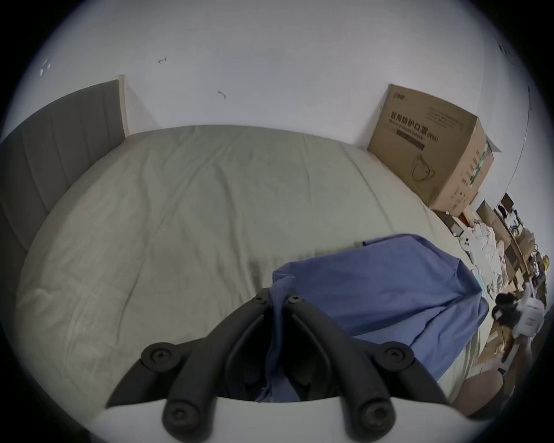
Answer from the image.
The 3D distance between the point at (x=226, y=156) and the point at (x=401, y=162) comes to 84 cm.
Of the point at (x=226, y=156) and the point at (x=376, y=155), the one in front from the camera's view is the point at (x=226, y=156).
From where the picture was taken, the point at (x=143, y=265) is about 18 cm away.
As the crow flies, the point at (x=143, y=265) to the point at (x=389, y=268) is 40 cm.
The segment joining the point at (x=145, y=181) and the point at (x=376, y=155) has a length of 114 cm.
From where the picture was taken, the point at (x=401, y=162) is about 67 cm away.
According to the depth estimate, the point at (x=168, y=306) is 16 cm from the camera.
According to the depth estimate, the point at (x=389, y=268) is 24 cm from the camera.
